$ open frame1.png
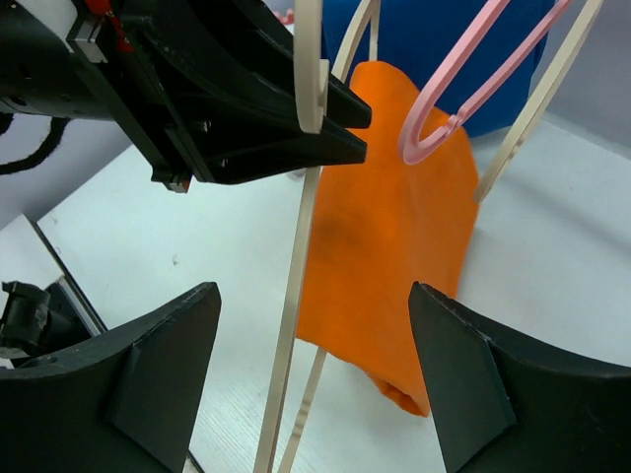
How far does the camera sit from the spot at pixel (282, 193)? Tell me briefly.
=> 63.5 cm.
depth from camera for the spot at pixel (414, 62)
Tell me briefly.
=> It's about 43.5 cm away.
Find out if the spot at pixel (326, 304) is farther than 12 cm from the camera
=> Yep
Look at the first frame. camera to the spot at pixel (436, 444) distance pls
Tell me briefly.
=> 43.4 cm or so.
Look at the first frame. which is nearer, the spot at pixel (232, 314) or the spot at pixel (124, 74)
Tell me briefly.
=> The spot at pixel (124, 74) is closest.
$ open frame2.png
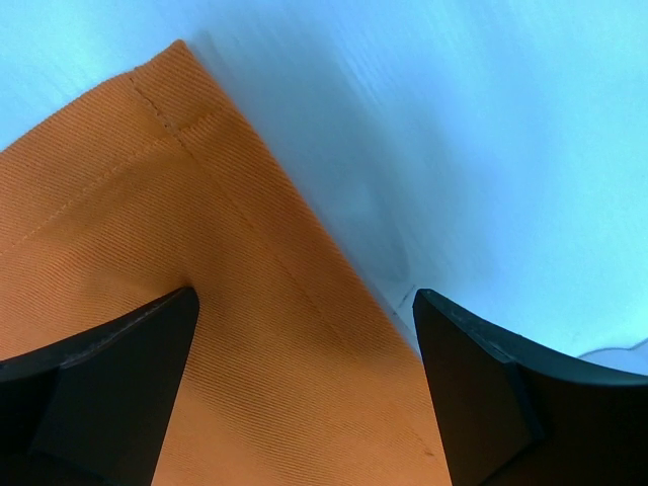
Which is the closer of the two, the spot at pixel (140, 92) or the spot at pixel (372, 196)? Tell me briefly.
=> I'd say the spot at pixel (140, 92).
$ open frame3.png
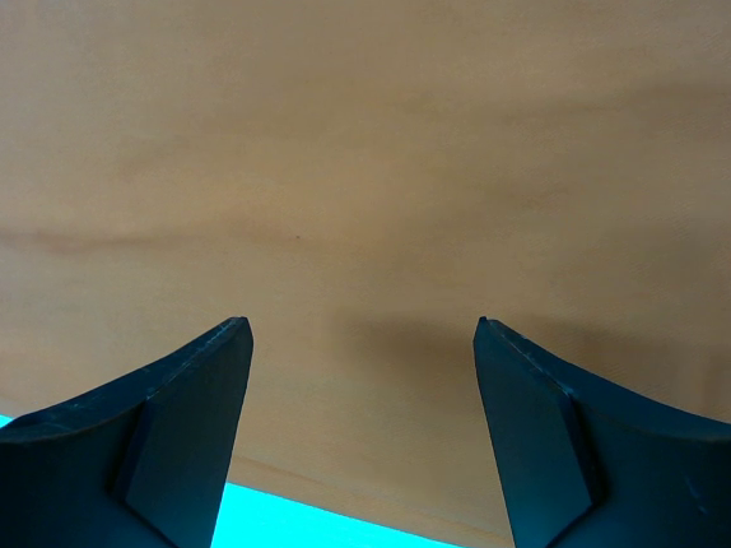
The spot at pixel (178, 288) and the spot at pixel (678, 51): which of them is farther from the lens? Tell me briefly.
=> I think the spot at pixel (178, 288).
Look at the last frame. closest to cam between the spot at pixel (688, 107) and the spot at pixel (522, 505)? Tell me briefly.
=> The spot at pixel (522, 505) is the nearer one.
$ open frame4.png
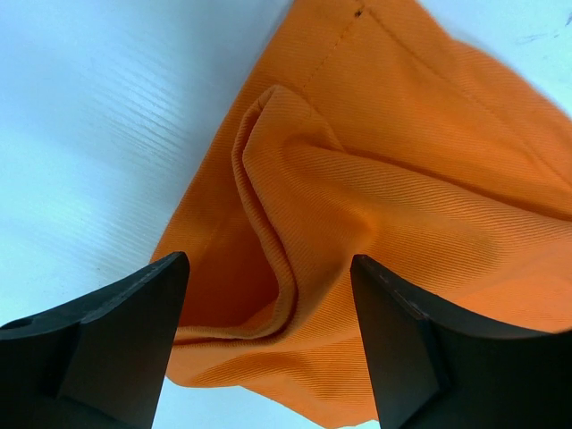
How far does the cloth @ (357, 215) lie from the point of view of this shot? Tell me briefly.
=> Roughly 16.1 cm.
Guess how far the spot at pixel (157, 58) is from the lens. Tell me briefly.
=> It's 14.3 cm away.
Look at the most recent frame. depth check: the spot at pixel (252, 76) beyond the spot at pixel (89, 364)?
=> Yep
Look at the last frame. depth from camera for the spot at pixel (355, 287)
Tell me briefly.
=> Roughly 14.4 cm.
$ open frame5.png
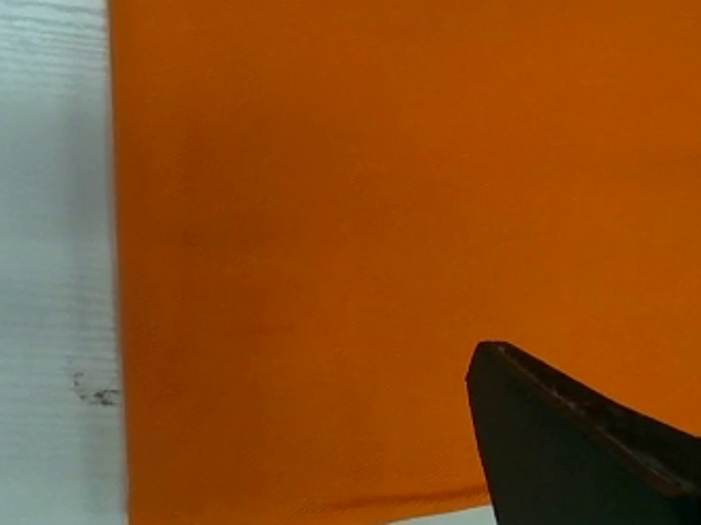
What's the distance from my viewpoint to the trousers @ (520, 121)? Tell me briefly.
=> Maybe 27.9 cm.
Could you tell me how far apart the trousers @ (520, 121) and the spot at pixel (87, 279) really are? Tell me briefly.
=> My estimate is 15.0 cm.
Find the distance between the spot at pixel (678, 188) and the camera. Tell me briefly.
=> Its depth is about 30.3 cm.
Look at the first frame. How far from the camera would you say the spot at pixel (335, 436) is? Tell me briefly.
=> I'd estimate 45.8 cm.
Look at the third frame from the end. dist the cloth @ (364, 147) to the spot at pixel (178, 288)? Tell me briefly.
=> 11.1 cm or so.
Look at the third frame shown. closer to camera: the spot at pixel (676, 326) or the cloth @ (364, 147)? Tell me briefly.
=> The spot at pixel (676, 326), I think.
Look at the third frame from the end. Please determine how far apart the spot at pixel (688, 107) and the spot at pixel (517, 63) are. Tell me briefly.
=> Roughly 6.1 cm.
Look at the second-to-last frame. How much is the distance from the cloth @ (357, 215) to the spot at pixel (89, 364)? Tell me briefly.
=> The distance is about 12.0 cm.
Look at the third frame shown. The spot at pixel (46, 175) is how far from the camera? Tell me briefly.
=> Estimated at 26.5 cm.
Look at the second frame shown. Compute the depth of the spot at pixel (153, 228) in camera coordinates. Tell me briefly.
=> The depth is 13.6 cm.
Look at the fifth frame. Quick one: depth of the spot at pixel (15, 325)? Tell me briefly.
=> Somewhere near 24.9 cm.
